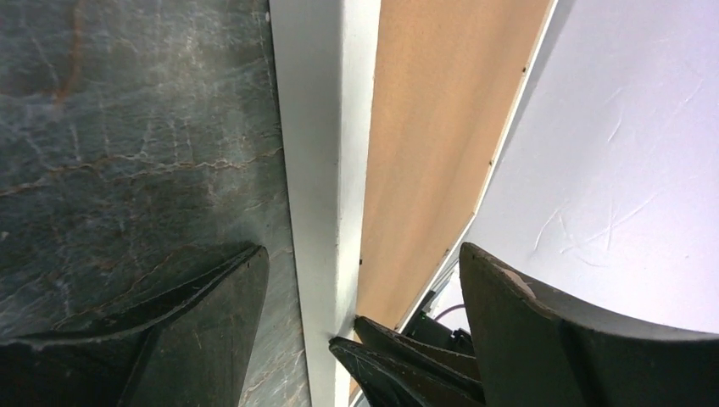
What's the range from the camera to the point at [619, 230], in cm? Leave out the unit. 69.8
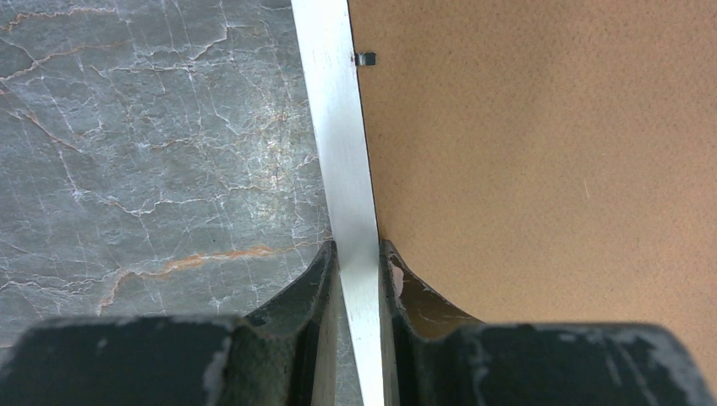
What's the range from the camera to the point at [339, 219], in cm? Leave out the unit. 16.2
